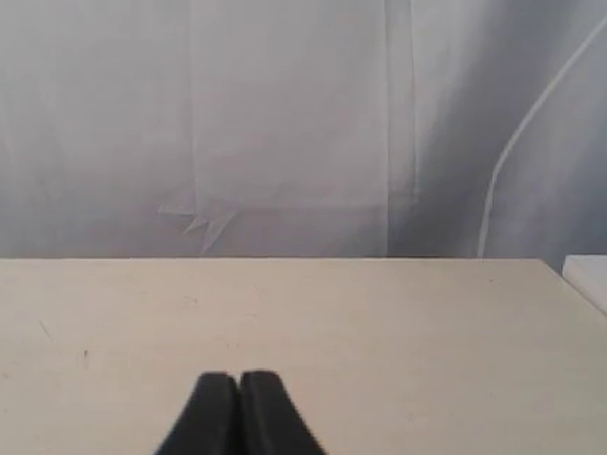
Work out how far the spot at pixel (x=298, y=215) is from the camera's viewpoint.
I'd estimate 82.0 cm.
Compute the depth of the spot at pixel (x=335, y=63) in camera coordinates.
The camera is 76.3 cm from the spot at pixel (x=335, y=63).
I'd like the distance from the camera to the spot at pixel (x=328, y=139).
The depth is 79.2 cm.
